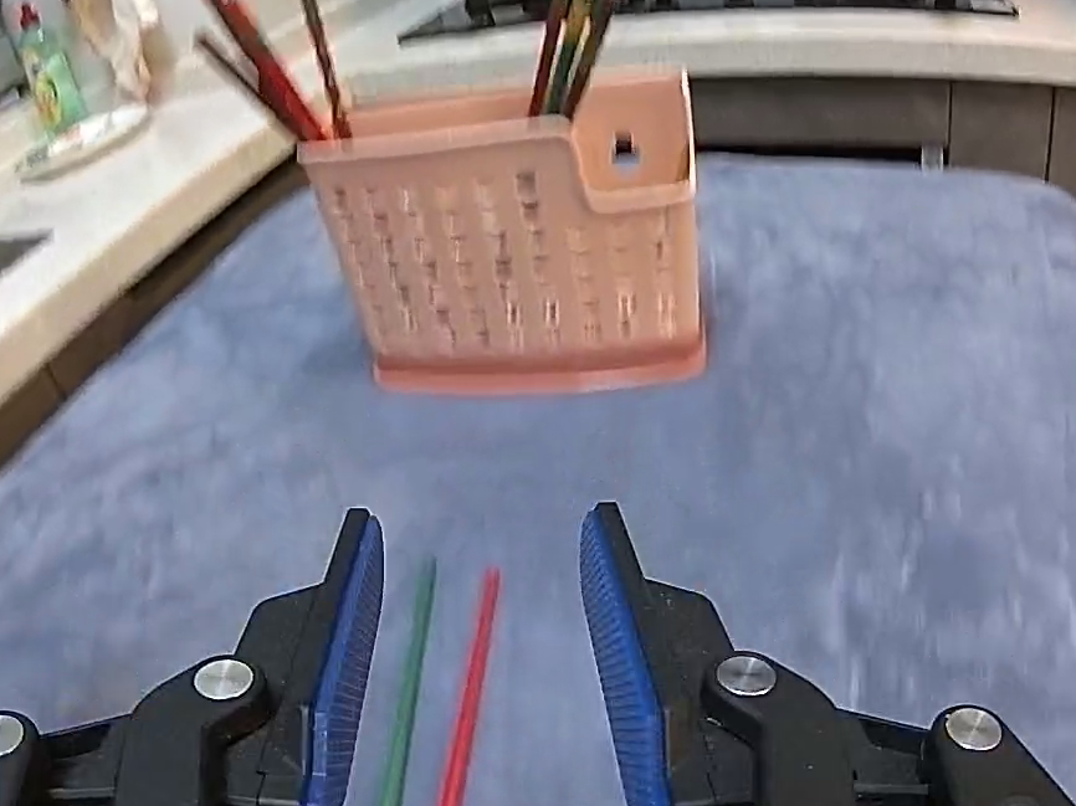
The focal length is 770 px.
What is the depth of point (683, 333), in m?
0.381
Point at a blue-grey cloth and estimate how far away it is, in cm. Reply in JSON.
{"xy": [942, 475], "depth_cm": 29.7}
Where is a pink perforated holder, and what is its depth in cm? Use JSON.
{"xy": [507, 251], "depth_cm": 36.2}
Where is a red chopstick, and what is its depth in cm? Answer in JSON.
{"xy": [451, 800], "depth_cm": 23.3}
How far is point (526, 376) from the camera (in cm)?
40.6
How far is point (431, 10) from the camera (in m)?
1.110
